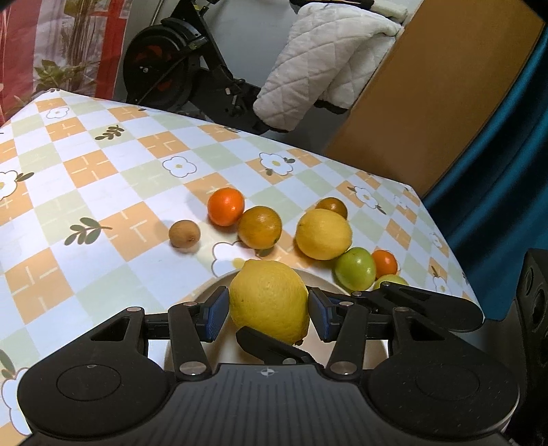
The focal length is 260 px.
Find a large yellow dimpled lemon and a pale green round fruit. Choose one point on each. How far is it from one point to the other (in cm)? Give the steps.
Large yellow dimpled lemon: pixel (322, 234), depth: about 25.8 cm
Pale green round fruit: pixel (355, 267), depth: about 25.8 cm
Gap across the image: about 5.0 cm
Depth gap = 25.8 - 25.8 = 0.0 cm
Total distance = sqrt(gap across the image^2 + depth gap^2) = sqrt(5.0^2 + 0.0^2) = 5.0 cm
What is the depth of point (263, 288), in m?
0.15
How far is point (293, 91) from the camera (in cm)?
68.2
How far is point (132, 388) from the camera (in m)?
0.05
